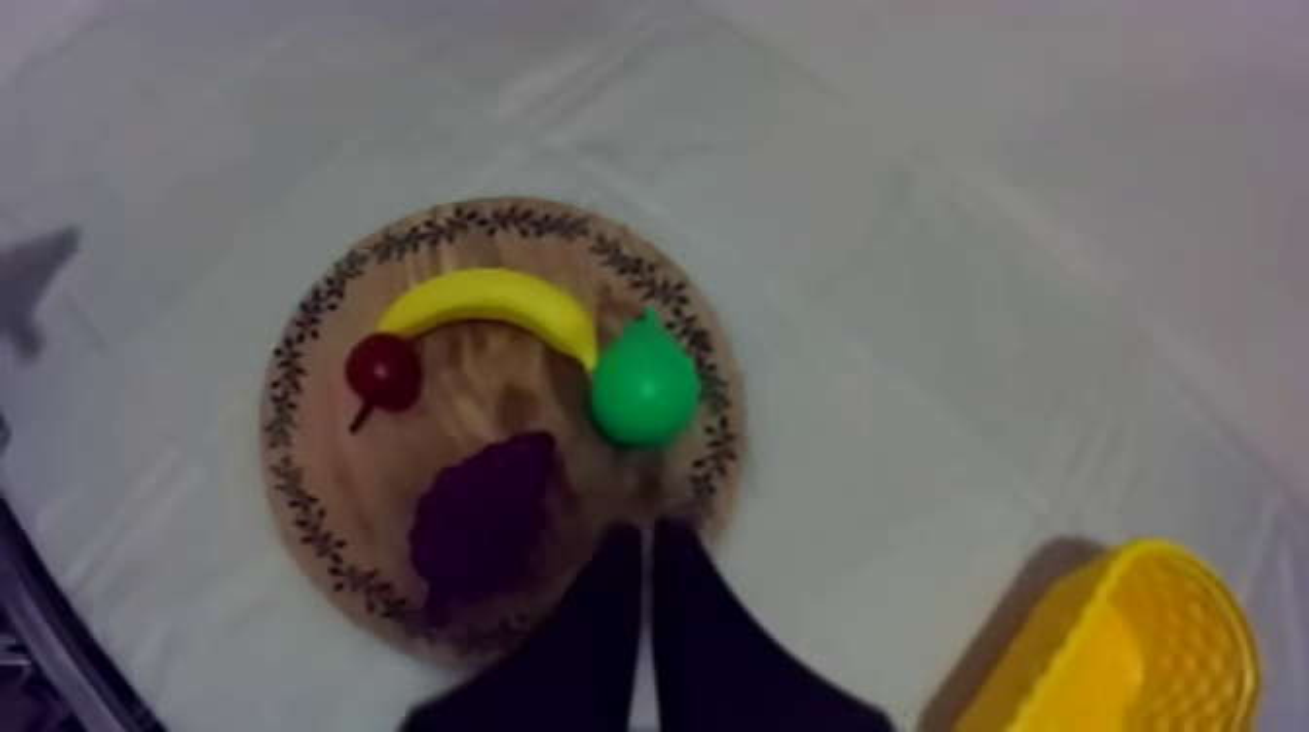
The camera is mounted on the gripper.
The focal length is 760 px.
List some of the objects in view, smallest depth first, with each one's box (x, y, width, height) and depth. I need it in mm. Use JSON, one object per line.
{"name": "purple toy grapes", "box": [409, 432, 146, 195], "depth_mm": 381}
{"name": "red toy cherry", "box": [345, 333, 78, 99], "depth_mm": 416}
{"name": "green toy pear", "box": [590, 308, 111, 140], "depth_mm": 417}
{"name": "round wooden plate", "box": [261, 199, 483, 465], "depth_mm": 419}
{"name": "yellow plastic basket", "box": [956, 539, 304, 193], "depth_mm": 448}
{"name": "yellow toy banana", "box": [376, 269, 222, 103], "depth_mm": 451}

